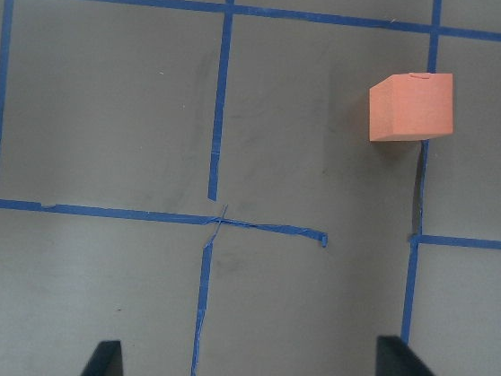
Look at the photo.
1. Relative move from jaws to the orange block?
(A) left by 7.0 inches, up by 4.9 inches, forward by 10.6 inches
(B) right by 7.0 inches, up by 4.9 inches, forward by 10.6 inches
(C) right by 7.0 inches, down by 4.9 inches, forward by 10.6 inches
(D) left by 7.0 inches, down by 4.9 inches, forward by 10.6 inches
(B) right by 7.0 inches, up by 4.9 inches, forward by 10.6 inches
